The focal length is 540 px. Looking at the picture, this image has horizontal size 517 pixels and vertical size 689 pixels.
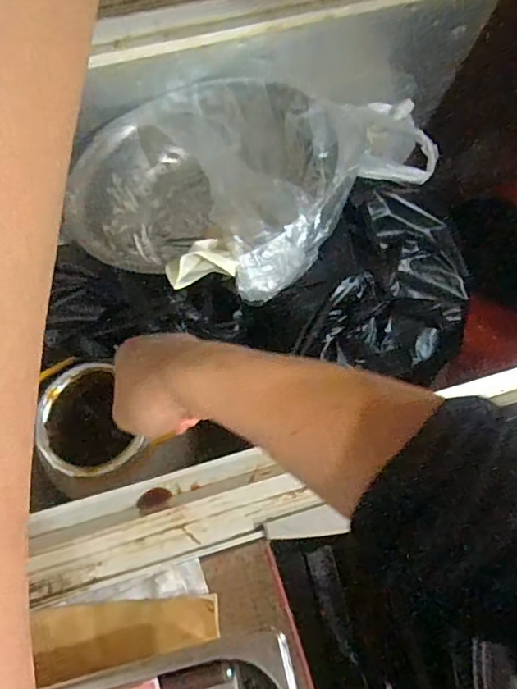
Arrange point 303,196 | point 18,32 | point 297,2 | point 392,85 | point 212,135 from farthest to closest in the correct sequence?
point 392,85
point 297,2
point 212,135
point 303,196
point 18,32

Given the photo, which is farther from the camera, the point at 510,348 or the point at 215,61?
the point at 510,348

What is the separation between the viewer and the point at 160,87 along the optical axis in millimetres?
713

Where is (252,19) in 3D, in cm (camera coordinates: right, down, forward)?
(-0.8, -42.5, 70.5)

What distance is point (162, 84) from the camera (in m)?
0.71

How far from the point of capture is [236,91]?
2.304 feet

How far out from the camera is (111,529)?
1.466ft

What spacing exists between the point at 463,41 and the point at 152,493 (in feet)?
2.60

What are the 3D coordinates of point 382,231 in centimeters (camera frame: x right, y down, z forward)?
(15.1, -13.7, 65.5)

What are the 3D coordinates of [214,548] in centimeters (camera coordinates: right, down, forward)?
(-3.7, 17.0, 45.0)

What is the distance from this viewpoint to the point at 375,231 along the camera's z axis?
650 mm

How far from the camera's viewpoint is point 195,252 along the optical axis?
0.53m

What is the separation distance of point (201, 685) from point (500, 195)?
822mm

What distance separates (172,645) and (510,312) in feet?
2.52

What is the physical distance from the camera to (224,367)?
11.84 inches

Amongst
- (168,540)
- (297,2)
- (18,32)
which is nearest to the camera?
(18,32)

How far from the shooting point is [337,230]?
64.0 cm

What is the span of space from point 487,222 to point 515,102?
0.643 ft

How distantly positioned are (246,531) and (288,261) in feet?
0.88

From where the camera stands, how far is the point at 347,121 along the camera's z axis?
0.62 metres

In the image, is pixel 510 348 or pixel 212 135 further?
pixel 510 348

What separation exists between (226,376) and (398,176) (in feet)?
1.66

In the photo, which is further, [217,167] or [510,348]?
[510,348]
